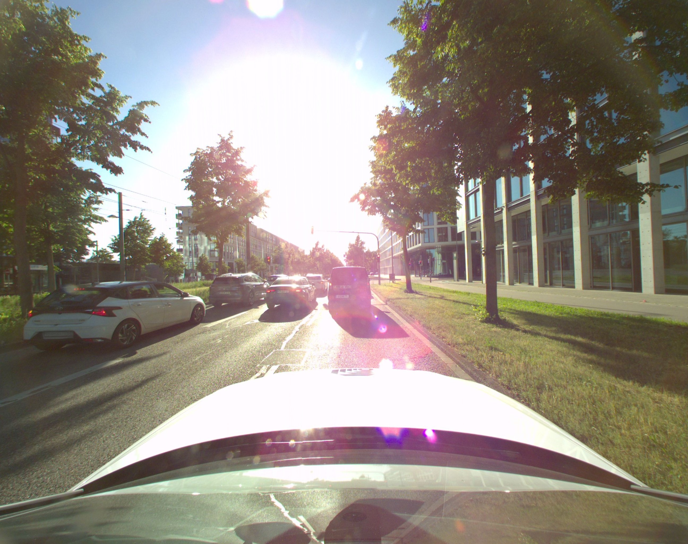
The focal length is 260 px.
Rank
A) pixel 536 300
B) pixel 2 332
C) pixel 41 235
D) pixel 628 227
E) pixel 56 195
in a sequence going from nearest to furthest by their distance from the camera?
1. pixel 2 332
2. pixel 56 195
3. pixel 536 300
4. pixel 628 227
5. pixel 41 235

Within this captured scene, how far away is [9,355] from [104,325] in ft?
6.64

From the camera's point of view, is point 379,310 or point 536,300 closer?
point 379,310

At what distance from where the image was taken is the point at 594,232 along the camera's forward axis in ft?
56.3

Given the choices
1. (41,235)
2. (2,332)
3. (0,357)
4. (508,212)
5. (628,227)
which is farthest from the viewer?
(508,212)

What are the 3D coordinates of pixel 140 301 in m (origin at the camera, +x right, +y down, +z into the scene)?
(-4.90, 0.72, 6.05)

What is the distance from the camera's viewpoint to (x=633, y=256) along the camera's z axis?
588 inches

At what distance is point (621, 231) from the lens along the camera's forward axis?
1559cm

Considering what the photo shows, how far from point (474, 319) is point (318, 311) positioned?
5.51m

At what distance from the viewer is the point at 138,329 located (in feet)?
19.6

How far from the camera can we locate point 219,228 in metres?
15.1

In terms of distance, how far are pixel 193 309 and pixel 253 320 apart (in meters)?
1.81

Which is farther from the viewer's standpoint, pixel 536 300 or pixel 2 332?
pixel 536 300

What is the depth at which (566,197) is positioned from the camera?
6584 millimetres

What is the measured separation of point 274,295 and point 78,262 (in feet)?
112

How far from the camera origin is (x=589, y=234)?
16086 millimetres

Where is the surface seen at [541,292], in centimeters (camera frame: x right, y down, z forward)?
(1182, 135, 1581)

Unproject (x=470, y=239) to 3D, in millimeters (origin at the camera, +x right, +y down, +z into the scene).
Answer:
(23851, -6053, 50579)

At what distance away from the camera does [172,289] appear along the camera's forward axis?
7.43m

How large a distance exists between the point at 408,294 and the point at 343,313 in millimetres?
7017

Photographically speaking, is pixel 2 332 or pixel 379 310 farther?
pixel 379 310

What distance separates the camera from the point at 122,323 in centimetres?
558

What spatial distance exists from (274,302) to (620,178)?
34.6 ft
